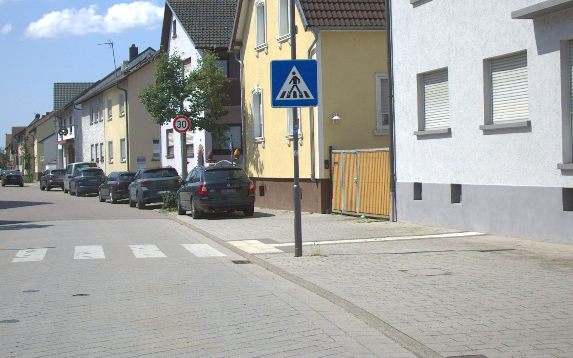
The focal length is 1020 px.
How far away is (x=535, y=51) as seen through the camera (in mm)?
17527

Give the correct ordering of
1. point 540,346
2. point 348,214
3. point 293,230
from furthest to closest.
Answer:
point 348,214 > point 293,230 > point 540,346

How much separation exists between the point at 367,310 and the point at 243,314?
4.15 ft

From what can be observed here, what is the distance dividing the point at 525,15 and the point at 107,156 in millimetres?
58165

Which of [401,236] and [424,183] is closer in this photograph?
[401,236]

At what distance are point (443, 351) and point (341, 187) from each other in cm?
2022

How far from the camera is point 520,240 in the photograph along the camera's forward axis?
17.8 meters

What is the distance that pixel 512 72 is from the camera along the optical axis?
18707 mm

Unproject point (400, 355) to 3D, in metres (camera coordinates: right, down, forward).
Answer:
(0.92, 1.42, 8.12)

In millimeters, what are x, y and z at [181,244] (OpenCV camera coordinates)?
(-2025, 1343, 19989)

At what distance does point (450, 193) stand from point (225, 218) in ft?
29.9

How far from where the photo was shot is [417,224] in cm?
2313

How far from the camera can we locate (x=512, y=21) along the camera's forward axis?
18.2 m

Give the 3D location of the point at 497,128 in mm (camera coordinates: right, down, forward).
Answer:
(3935, -866, 18860)

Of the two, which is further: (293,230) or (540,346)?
(293,230)

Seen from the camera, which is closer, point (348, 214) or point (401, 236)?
point (401, 236)

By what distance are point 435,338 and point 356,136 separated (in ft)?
66.0

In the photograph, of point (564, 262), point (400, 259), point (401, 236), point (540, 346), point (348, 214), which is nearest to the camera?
point (540, 346)

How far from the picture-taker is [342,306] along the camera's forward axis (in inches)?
426

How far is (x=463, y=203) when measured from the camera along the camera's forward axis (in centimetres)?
2079

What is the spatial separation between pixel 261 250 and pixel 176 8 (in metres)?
30.7

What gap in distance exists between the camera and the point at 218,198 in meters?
28.3

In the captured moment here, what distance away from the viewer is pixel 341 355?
8.09 m
